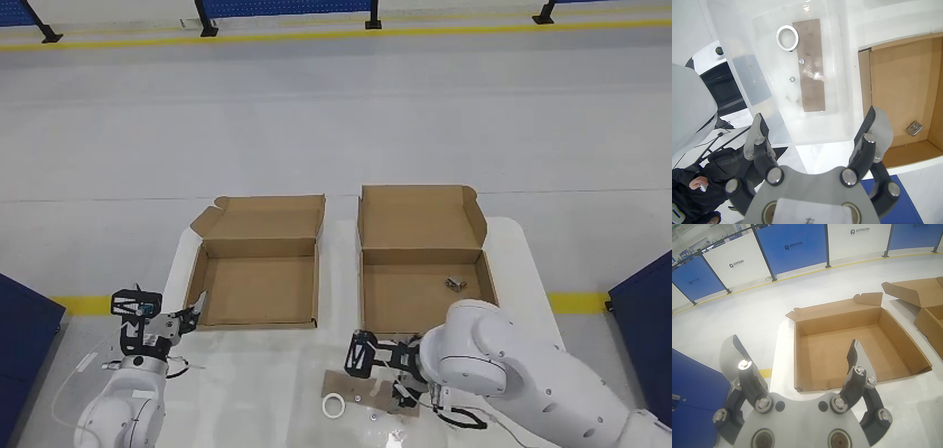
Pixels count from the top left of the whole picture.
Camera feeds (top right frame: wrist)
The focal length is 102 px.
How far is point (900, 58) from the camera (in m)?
0.224
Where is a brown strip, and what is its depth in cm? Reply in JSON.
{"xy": [811, 63], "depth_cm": 24.5}
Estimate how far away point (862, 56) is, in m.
0.208
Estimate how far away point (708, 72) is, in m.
0.592
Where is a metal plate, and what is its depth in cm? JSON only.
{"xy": [915, 128], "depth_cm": 27.9}
